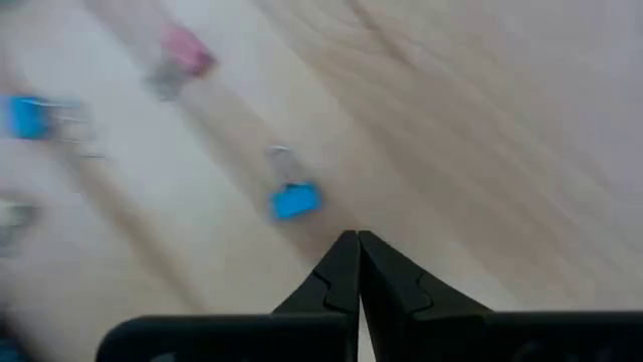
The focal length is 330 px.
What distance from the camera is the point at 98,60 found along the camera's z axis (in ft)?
0.393

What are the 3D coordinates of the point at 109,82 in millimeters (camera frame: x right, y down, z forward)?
(-80, -38, 120)

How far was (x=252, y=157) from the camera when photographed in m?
0.116

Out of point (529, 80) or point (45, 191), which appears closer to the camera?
point (529, 80)

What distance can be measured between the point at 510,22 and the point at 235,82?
0.094 m

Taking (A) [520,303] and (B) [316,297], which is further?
(A) [520,303]

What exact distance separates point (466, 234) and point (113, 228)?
0.428 feet

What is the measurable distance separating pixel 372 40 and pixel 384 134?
0.032 meters

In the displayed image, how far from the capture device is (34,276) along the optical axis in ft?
0.422

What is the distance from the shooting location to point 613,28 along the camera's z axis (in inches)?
4.02

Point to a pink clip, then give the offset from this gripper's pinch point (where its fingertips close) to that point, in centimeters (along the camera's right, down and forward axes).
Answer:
(188, 52), offset (-5.9, -6.6, 0.7)

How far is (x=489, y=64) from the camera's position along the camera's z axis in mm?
106

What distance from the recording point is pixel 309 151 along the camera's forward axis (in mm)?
114

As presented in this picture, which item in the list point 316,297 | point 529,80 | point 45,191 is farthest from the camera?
point 45,191

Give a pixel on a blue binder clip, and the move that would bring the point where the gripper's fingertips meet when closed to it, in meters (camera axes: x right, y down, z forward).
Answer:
(296,199), offset (-0.019, -0.014, 0.002)

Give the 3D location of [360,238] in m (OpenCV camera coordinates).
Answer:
(0.011, 0.016, 0.098)

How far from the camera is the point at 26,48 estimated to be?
122 millimetres

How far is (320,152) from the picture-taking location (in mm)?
114

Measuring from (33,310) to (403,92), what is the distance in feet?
0.546
